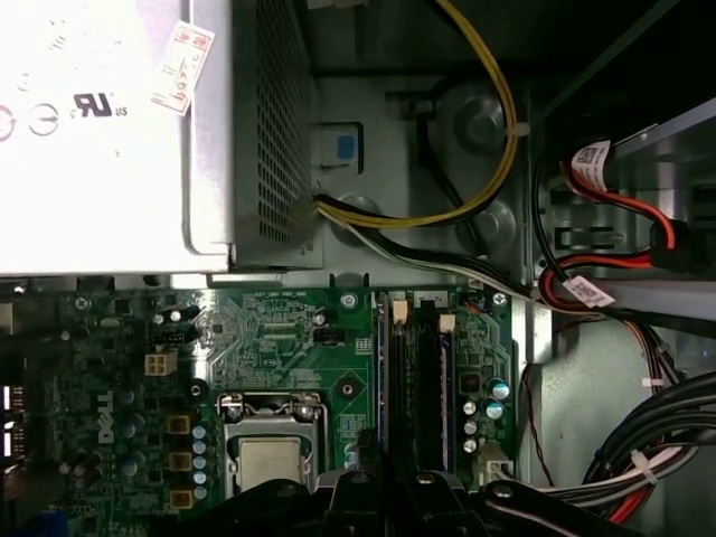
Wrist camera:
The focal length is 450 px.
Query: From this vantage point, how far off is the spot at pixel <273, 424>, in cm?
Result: 21.2 cm
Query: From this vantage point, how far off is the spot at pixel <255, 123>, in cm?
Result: 9.2 cm
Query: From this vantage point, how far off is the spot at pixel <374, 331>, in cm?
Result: 21.4 cm
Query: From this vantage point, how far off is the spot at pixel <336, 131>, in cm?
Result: 22.6 cm
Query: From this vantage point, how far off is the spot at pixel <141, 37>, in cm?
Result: 7.5 cm
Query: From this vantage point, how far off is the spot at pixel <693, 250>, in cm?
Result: 13.7 cm
